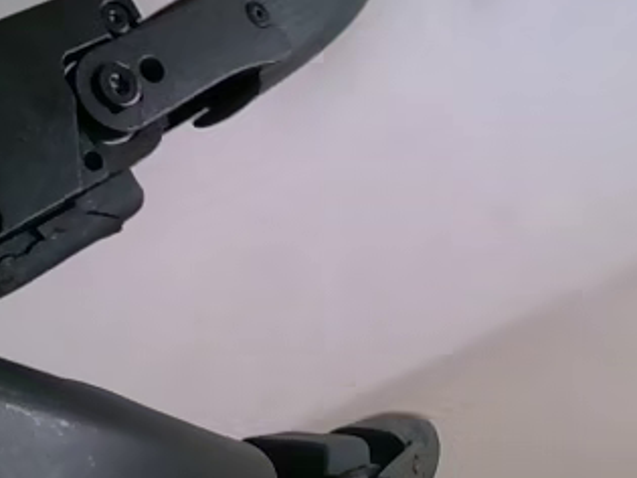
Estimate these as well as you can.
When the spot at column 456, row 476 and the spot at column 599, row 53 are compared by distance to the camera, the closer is the spot at column 599, row 53.
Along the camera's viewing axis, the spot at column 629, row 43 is 0.442 m out.
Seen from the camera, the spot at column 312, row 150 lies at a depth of 0.407 m.
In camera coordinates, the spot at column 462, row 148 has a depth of 0.464 m.
